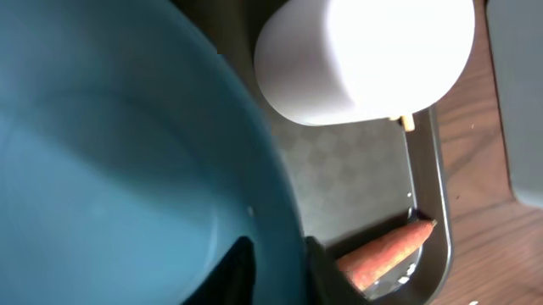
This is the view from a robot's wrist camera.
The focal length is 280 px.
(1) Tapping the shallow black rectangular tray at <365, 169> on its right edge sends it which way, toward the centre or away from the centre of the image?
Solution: toward the centre
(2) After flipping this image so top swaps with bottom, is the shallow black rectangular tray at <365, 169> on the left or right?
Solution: right
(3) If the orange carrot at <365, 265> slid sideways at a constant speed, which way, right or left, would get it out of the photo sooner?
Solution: right
